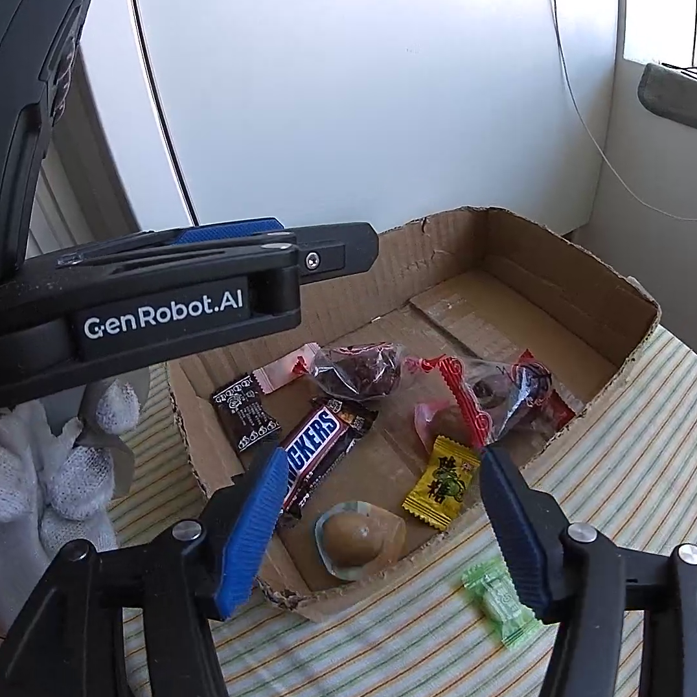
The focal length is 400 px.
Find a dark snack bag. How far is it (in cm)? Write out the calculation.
Location: (335, 423)
Edges: (291, 433), (333, 466)
Apparent size = √((333 - 291)² + (466 - 433)²) = 53 px
True size ≈ 2.8 cm
Depth = focal length · true size / apparent size = 400 · 2.8 / 53 = 21.1 cm
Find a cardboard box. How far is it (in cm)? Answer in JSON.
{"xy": [482, 283], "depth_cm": 31.3}
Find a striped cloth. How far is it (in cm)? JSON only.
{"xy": [400, 690], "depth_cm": 13.2}
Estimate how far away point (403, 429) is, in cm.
22.8
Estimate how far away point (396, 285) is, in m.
0.292
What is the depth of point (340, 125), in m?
0.293
